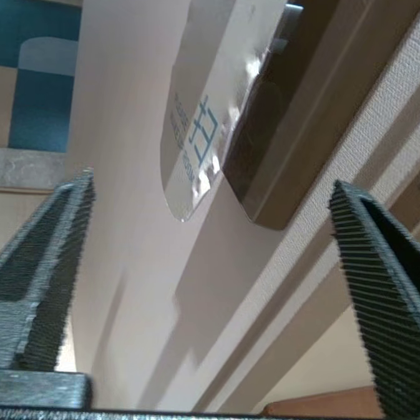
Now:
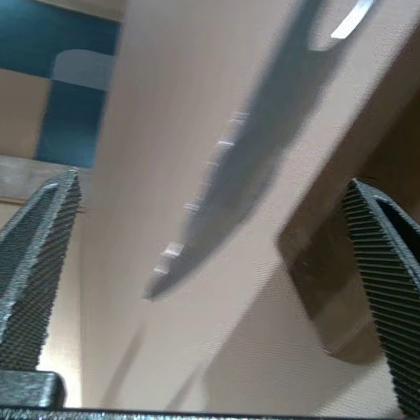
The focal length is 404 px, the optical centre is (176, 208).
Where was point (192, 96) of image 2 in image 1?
[149, 57]
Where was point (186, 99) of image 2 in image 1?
[144, 61]
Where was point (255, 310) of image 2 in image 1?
[209, 221]
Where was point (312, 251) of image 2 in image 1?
[239, 150]
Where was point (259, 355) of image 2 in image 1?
[214, 255]
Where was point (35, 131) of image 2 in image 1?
[6, 121]
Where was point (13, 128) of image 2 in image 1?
out of view
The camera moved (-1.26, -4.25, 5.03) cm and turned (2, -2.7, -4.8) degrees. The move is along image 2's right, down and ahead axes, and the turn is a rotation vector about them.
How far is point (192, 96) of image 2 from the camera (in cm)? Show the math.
Match in image 1: (149, 57)
Lens distortion: small
With the camera's turn undone = (149, 57) rotated by (-2, 2.7, 4.8) degrees = (180, 72)
Shift in y = 72 − 96 = -24 px
Pixels from centre = 72 − 208 = -136 px
Depth = (focal length × move down − pixels from centre × move ahead) ÷ shift = (404 × (-4.25) − (-136) × 5.03) ÷ (-24) = (-1717 − (-684.08)) ÷ (-24) = -1032.92 ÷ (-24) = 43.0 cm
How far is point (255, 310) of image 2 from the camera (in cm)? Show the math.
Match in image 1: (209, 221)
Lens distortion: small
With the camera's turn undone = (209, 221) rotated by (-2, 2.7, 4.8) degrees = (227, 239)
Shift in y = 239 − 310 = -71 px
Pixels from centre = 239 − 208 = 31 px
Depth = (focal length × move down − pixels from centre × move ahead) ÷ shift = (404 × (-4.25) − 31 × 5.03) ÷ (-71) = (-1717 − 155.93) ÷ (-71) = -1872.93 ÷ (-71) = 26.4 cm
